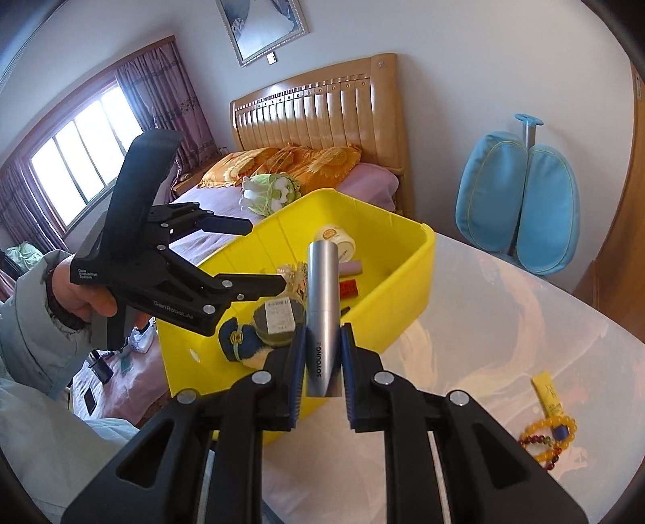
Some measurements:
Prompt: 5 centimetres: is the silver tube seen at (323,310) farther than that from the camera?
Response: yes

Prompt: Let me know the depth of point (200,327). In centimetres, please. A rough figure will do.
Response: 13 centimetres

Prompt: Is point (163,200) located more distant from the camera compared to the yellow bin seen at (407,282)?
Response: yes

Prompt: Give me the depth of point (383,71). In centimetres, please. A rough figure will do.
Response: 81 centimetres

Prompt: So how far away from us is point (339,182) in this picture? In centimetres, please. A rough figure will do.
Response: 112 centimetres

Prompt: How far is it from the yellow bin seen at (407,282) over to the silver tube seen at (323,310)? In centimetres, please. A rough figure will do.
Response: 15 centimetres

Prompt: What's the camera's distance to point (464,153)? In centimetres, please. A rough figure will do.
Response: 91 centimetres

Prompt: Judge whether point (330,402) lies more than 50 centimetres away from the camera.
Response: no

